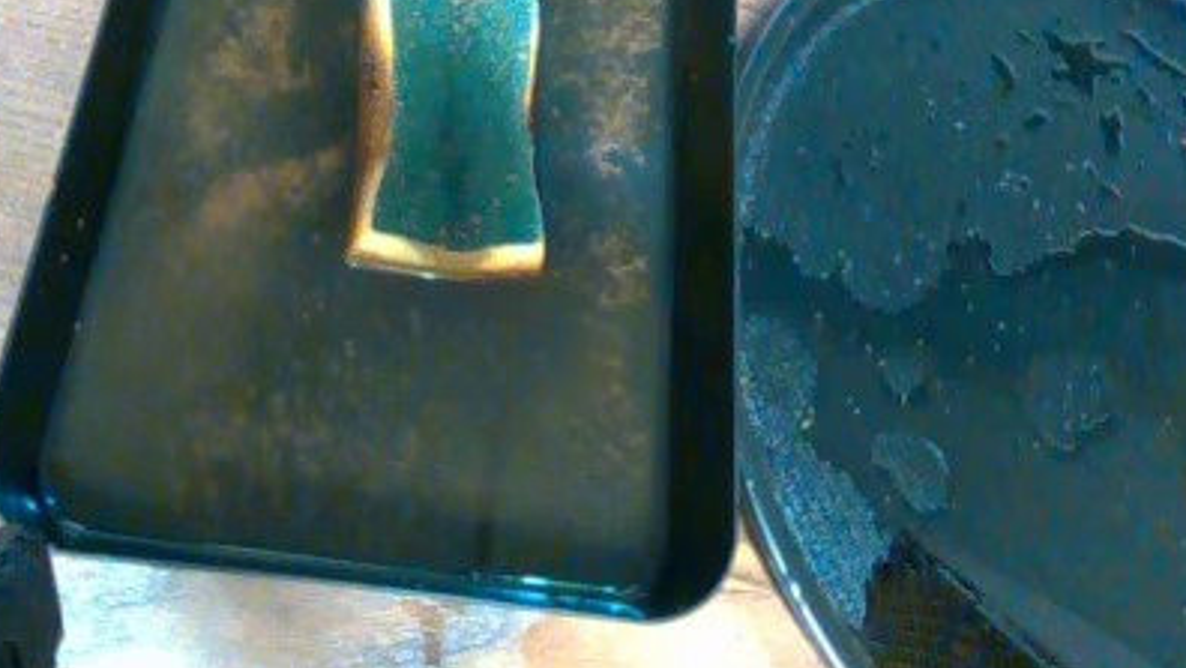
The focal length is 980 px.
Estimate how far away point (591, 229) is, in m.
0.310
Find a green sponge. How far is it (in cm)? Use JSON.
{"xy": [447, 223], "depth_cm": 27.4}
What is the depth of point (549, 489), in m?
0.279
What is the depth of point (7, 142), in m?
0.287
